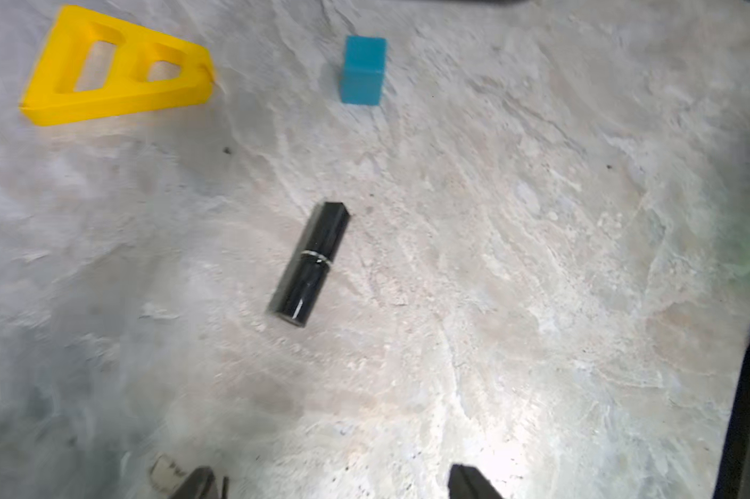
Operator: If a strip of tape covers one side edge of the picture far enough to hide the yellow triangle located at (51, 104) but not the small blue cube located at (364, 49), which edge is it on: right or left?
Robot: Left
Operator: One person says the yellow triangle located at (51, 104) is left of the small blue cube located at (364, 49) in the camera view; another says right. Which word did the mistaken person use: right or left?
Robot: Right
